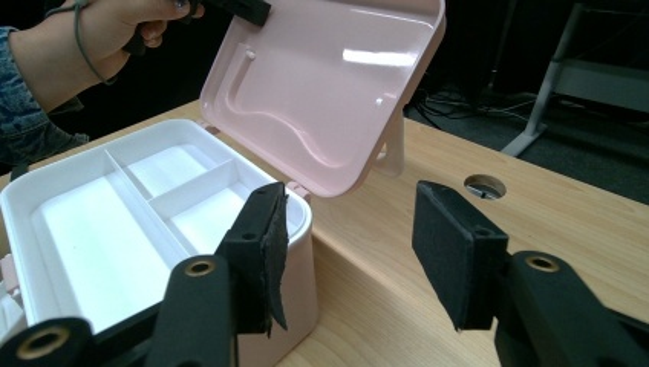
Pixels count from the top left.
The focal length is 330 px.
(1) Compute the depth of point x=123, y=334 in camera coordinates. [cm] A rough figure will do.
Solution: 6
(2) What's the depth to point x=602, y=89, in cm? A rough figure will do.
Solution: 130
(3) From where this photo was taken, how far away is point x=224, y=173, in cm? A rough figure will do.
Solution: 28
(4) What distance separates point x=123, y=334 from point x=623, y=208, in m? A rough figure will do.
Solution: 0.49
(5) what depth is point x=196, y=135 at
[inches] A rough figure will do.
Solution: 13
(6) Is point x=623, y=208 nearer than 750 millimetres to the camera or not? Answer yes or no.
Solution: yes
